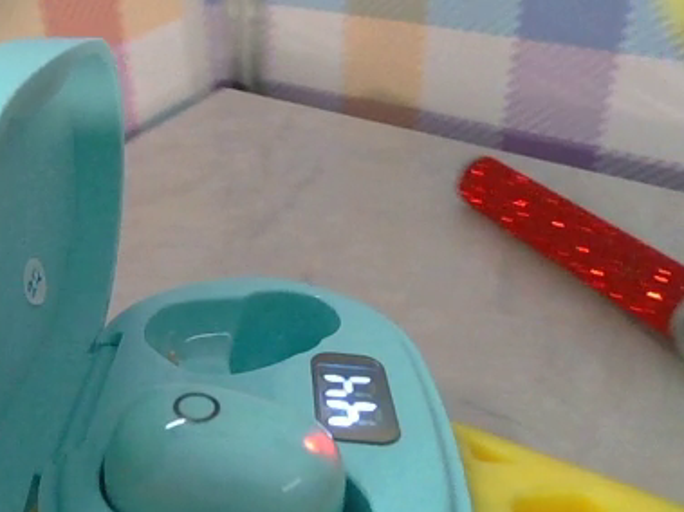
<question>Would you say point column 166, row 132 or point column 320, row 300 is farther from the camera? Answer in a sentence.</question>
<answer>Point column 166, row 132 is the more distant one.</answer>
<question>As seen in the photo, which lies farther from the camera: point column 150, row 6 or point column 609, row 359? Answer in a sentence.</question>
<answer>It's point column 150, row 6.</answer>
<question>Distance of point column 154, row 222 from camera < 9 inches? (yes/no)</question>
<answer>no</answer>
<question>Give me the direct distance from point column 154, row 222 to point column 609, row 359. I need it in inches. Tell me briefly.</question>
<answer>Approximately 12.4 inches.</answer>
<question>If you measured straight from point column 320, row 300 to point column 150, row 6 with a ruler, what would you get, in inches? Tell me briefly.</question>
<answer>~24.8 inches</answer>
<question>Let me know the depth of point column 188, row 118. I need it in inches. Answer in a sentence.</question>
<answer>The camera is 26.8 inches from point column 188, row 118.</answer>
